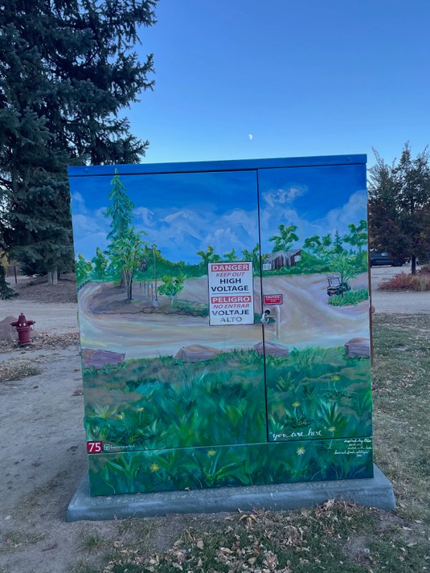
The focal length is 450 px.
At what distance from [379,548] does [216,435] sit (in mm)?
1214

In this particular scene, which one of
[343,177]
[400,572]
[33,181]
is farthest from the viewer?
[33,181]

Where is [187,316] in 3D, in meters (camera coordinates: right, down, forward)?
(-0.19, 0.21, 3.11)

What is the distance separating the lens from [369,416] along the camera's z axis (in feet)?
10.3

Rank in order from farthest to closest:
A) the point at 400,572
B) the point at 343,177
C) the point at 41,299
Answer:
the point at 41,299 → the point at 343,177 → the point at 400,572

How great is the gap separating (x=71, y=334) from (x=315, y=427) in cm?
1037

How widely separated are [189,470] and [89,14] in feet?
30.0

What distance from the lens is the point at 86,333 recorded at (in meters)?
3.08

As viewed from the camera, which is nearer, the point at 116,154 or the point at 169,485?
the point at 169,485

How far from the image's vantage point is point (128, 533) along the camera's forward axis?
296 cm

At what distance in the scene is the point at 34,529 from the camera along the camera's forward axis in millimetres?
3142

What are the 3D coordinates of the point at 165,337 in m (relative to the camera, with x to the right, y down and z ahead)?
(-0.34, 0.36, 3.10)

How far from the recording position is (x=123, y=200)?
3.05 meters

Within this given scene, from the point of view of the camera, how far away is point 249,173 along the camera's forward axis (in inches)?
120

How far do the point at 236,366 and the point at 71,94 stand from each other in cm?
705

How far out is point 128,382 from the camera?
309cm

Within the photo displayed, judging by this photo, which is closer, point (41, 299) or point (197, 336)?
point (197, 336)

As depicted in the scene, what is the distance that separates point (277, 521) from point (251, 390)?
86 centimetres

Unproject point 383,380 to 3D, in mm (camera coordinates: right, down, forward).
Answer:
(2441, 1360, 6425)

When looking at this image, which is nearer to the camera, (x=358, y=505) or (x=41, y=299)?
(x=358, y=505)

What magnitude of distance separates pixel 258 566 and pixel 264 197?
2270mm

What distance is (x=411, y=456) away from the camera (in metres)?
3.96

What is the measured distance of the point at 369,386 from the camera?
3.12m
